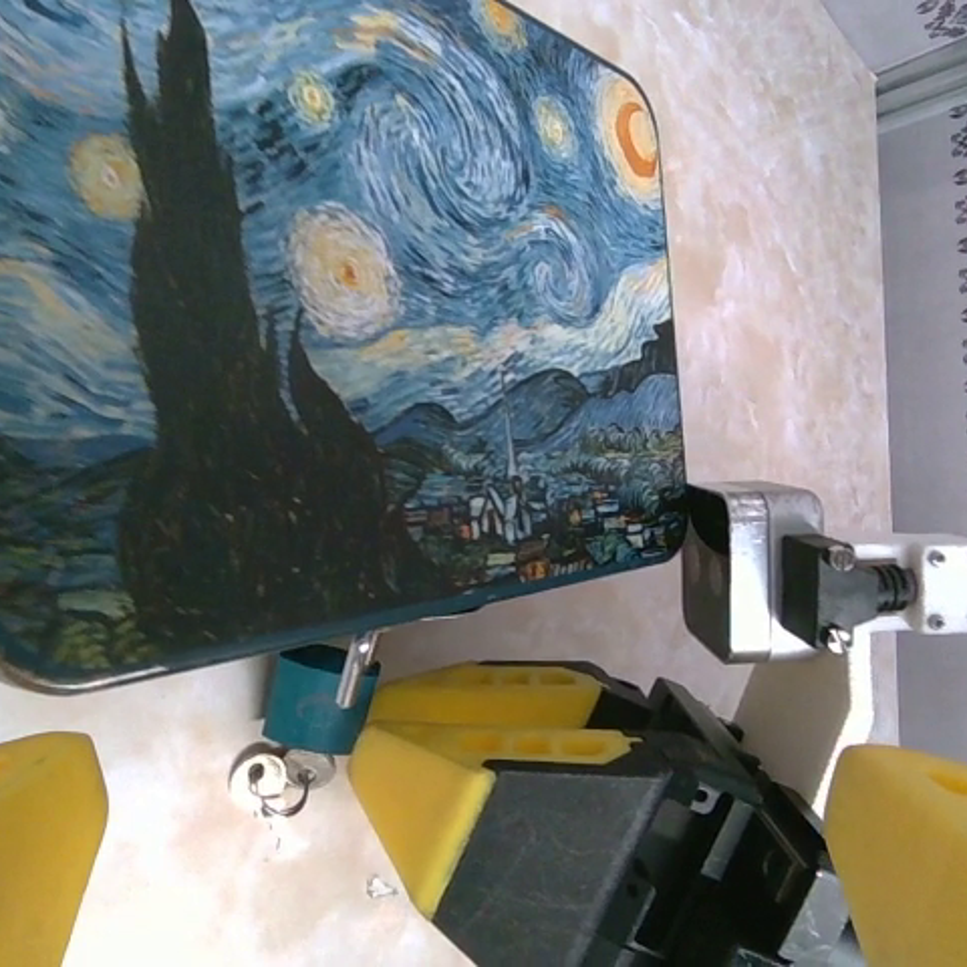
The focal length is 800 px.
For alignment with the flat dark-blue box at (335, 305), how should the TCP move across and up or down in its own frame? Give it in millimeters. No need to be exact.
22 mm to the left / 41 mm up
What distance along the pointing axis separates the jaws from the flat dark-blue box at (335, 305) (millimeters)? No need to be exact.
about 65 mm
